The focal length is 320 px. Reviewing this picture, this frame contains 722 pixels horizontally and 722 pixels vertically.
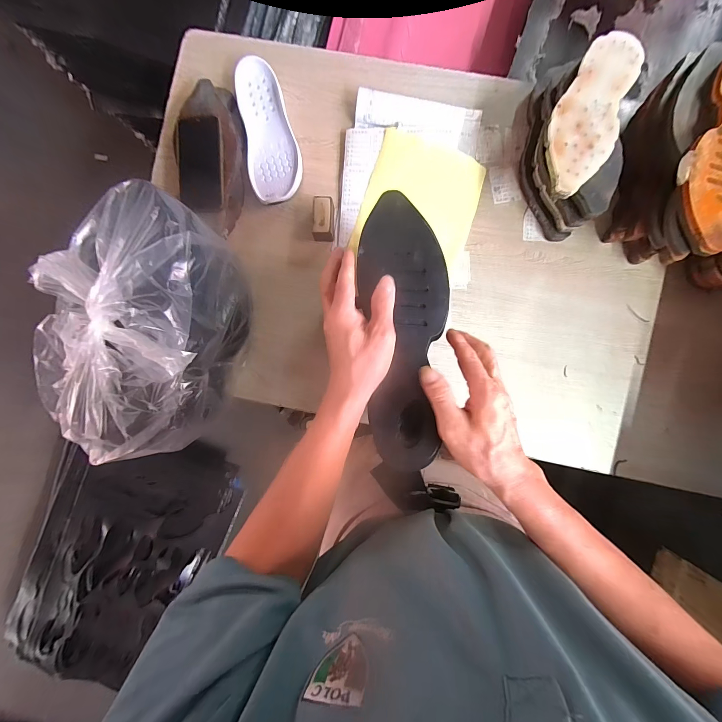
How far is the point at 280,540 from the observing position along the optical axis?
30.1 centimetres

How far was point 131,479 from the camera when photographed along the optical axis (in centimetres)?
113.4

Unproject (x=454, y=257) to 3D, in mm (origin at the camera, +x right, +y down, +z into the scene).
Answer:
(173, -191, 586)

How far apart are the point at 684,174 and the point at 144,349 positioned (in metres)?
0.723

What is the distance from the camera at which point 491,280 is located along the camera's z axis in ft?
1.905

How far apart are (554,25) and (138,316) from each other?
132.2 centimetres

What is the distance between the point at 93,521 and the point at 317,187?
53.57 inches

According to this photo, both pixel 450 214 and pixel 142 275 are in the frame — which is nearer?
pixel 142 275

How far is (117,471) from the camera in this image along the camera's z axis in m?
1.126

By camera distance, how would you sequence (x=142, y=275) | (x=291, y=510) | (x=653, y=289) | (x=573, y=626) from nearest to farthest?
(x=573, y=626)
(x=291, y=510)
(x=142, y=275)
(x=653, y=289)

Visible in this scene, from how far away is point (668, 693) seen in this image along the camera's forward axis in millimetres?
189

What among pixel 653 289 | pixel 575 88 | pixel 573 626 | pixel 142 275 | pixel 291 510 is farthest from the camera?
pixel 653 289

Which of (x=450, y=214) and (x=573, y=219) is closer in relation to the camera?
(x=573, y=219)

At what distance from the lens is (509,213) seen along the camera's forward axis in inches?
23.03

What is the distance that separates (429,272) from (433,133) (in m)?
0.383

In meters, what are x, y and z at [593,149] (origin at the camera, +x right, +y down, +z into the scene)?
(0.342, -0.311, 0.466)

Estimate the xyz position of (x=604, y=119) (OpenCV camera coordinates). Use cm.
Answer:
(35.8, -35.6, 46.7)

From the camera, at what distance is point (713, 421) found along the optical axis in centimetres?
56.4

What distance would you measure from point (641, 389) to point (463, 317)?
1.088 feet

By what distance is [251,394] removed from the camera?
1.860 feet

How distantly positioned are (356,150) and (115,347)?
51.1cm

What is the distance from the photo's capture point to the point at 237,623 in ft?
0.765

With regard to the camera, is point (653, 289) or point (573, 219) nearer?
point (573, 219)
